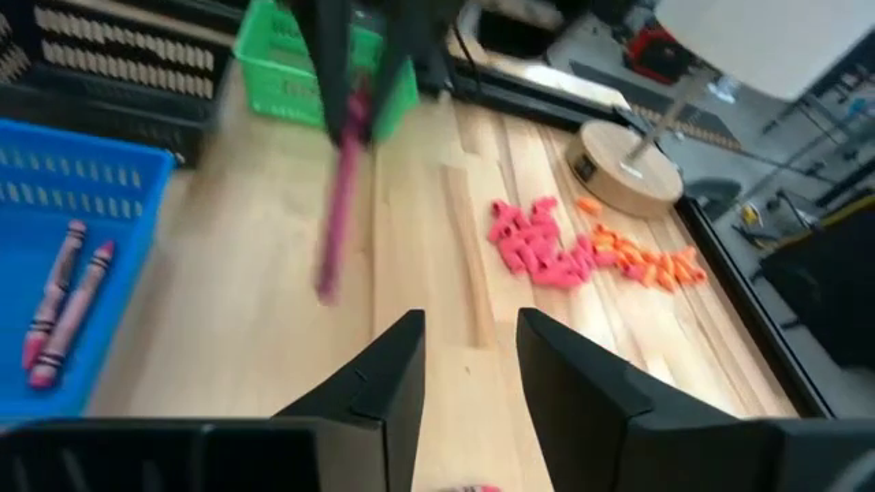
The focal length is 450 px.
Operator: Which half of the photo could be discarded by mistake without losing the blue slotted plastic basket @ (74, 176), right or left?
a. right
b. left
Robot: a
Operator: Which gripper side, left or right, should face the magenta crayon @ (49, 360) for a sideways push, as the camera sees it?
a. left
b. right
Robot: a
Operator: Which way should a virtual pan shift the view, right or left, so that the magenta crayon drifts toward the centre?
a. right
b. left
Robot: b
